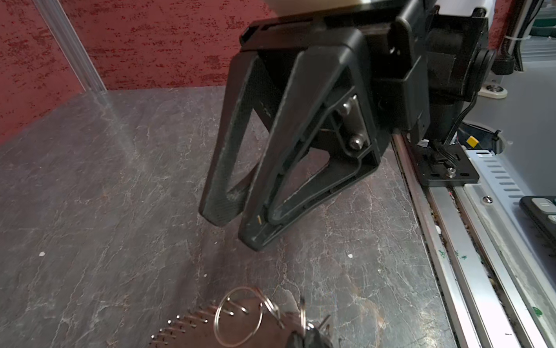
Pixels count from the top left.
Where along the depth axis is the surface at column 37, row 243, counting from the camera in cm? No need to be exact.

Approximately 34cm

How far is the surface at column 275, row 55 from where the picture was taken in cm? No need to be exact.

Approximately 13cm

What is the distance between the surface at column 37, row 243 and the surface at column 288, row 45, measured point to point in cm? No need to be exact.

Approximately 38cm

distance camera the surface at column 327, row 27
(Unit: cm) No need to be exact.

Approximately 12cm

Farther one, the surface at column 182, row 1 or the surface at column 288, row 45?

The surface at column 182, row 1

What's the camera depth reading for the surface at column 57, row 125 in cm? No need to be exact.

Approximately 58cm

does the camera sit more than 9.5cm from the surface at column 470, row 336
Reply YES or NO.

YES

